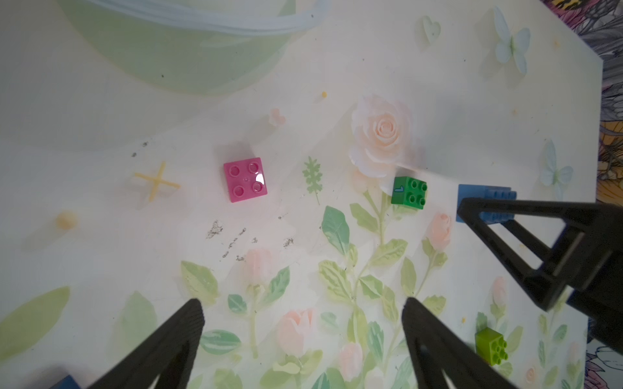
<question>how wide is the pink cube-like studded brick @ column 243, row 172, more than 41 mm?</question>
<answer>nope</answer>
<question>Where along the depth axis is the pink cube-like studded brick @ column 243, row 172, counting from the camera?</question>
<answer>18.5 cm</answer>
